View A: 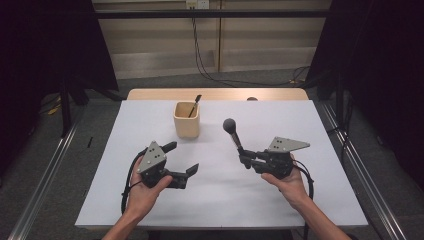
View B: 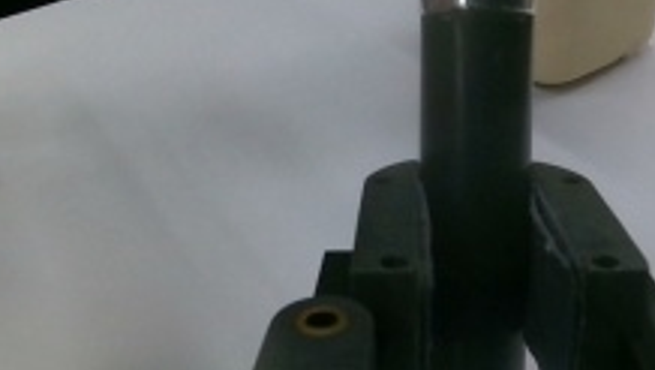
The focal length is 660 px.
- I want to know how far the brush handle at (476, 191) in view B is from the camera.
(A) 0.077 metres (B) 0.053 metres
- (A) 0.077 metres
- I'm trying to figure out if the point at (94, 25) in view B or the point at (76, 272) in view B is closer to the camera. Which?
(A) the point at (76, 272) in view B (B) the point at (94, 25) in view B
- (A) the point at (76, 272) in view B
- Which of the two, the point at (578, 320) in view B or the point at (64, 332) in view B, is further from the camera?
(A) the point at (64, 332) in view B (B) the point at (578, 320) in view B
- (A) the point at (64, 332) in view B
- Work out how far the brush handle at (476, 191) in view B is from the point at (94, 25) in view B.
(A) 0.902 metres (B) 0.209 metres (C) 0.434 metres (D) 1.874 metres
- (C) 0.434 metres
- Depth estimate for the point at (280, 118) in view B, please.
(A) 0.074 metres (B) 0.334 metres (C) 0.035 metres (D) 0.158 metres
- (B) 0.334 metres
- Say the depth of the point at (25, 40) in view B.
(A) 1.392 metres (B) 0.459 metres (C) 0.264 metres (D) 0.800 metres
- (B) 0.459 metres
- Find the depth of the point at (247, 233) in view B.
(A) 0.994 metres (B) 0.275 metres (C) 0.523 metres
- (B) 0.275 metres
